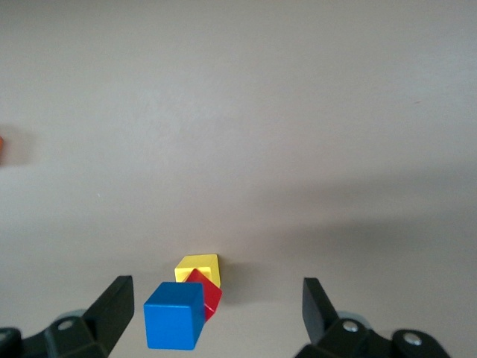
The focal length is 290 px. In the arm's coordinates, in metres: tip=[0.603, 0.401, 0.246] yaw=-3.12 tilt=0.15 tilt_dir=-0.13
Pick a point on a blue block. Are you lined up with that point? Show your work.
Blue block: pixel (174, 315)
Spot straight below the gripper: (256, 205)
Gap right in the picture ≈ -0.072 m
Gap up in the picture ≈ -0.088 m
Picture right, in the arm's axes = (cos(yaw), sin(yaw)) = (cos(-3.12), sin(-3.12)) = (-1.000, -0.022)
Picture up, in the arm's axes = (-sin(yaw), cos(yaw)) = (0.022, -1.000)
Move = gap right · picture right + gap up · picture up = -0.072 · (-1.000, -0.022) + (-0.088) · (0.022, -1.000) = (0.070, 0.090) m
Target = tip + move = (0.603, 0.401) + (0.070, 0.090) = (0.673, 0.491) m
Length of the move = √(0.070² + 0.090²) = 0.114 m
Lined up (within 0.02 m)? 0.114 ≥ 0.02, so no
